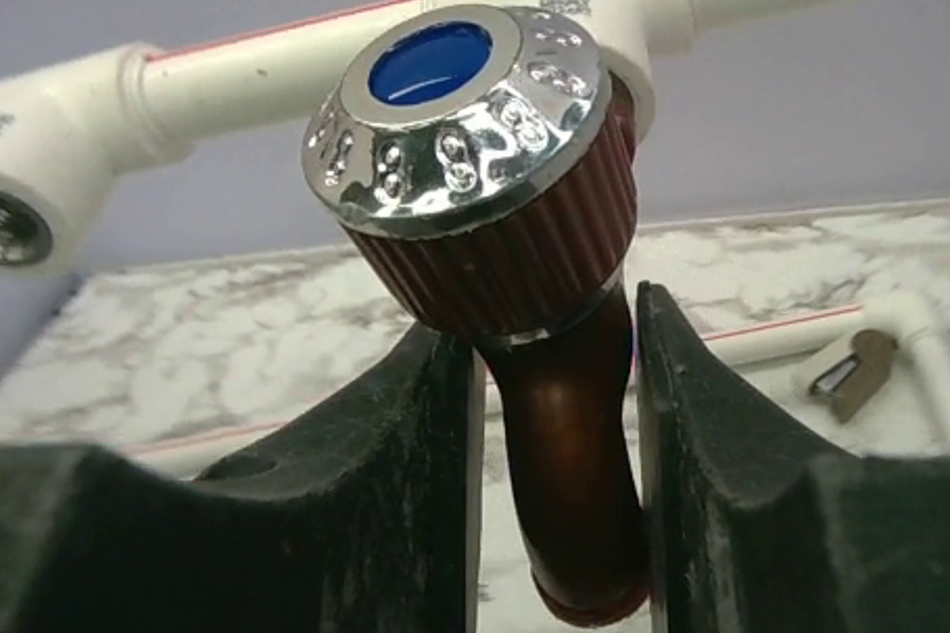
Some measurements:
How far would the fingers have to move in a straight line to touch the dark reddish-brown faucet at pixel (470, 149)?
~0.064 meters.

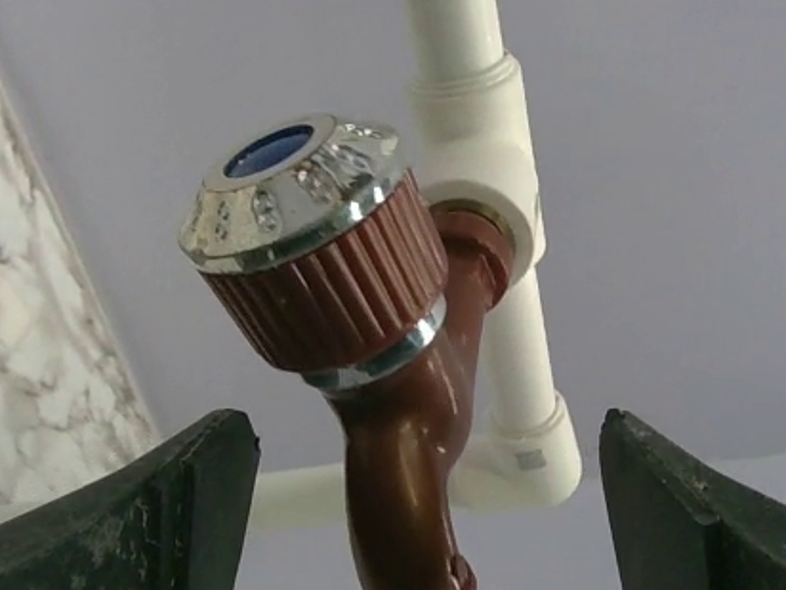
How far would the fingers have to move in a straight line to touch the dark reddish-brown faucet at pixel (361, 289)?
~0.048 meters.

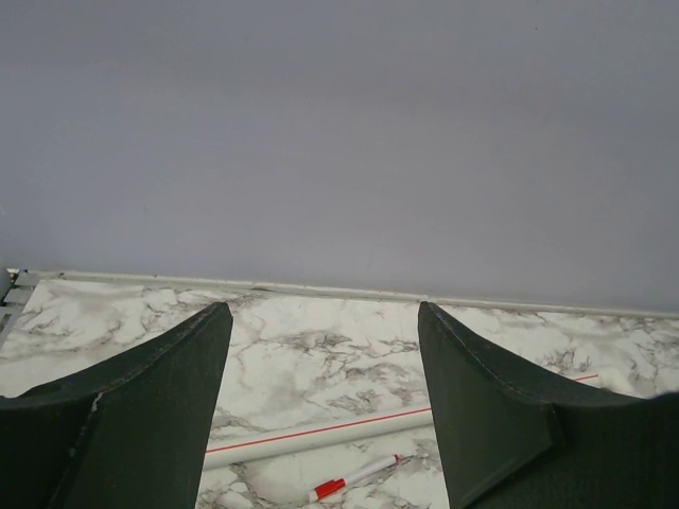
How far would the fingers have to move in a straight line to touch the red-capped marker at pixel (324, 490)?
~0.372 meters.

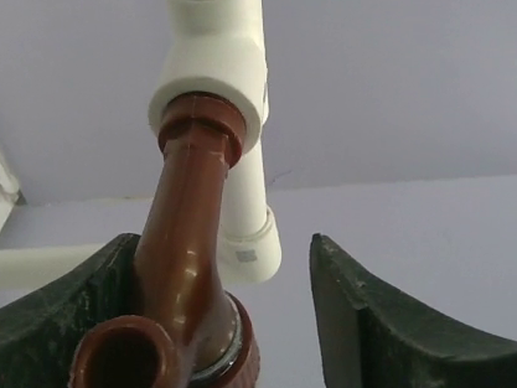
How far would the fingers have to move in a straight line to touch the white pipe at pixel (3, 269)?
~0.203 meters.

